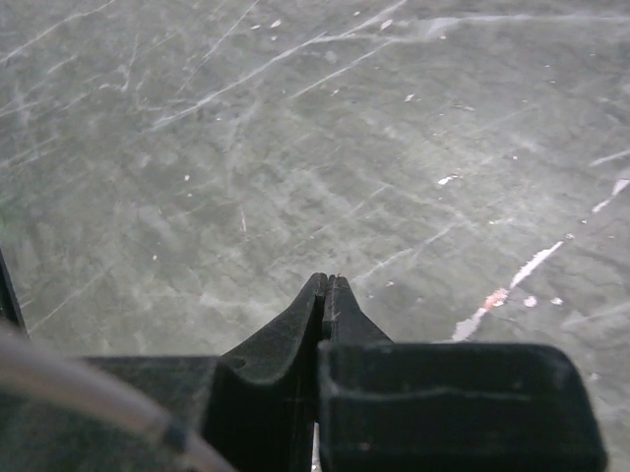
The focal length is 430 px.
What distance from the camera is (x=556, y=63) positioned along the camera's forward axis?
174mm

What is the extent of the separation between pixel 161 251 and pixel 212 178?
4.4 cm

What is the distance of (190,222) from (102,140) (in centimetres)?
9.6

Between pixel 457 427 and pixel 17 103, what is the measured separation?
37.8 cm

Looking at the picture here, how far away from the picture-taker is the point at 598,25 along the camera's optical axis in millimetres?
173

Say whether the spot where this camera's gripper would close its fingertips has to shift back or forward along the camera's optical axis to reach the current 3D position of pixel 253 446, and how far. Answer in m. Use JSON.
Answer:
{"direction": "back", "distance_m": 0.102}

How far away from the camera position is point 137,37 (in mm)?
290

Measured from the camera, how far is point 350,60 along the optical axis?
0.711 feet

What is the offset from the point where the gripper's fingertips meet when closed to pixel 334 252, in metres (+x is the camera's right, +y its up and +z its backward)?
(0.003, 0.011, -0.035)

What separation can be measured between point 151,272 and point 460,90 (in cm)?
17.2

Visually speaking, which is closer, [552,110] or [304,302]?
[304,302]

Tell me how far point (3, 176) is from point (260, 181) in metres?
0.195

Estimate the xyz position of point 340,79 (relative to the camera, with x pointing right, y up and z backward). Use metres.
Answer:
(0.013, 0.079, -0.215)

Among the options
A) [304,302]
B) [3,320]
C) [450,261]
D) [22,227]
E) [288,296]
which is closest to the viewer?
[304,302]

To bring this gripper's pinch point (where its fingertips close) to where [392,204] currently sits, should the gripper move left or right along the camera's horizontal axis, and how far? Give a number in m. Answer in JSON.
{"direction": "right", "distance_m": 0.028}

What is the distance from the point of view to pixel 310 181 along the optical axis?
201 millimetres

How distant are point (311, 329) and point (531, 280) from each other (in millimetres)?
98

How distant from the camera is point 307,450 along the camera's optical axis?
6.6 centimetres

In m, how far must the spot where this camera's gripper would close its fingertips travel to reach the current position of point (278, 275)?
0.047

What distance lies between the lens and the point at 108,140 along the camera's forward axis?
265mm

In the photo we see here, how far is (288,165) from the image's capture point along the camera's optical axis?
0.209 m

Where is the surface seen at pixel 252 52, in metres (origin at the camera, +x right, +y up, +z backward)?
(-0.035, 0.104, -0.245)

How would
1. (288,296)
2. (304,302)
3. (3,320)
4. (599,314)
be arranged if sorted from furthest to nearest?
(3,320)
(288,296)
(599,314)
(304,302)

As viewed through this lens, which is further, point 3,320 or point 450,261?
point 3,320

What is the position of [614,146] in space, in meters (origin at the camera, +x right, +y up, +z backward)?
(0.115, 0.035, -0.155)

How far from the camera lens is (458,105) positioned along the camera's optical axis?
0.185m
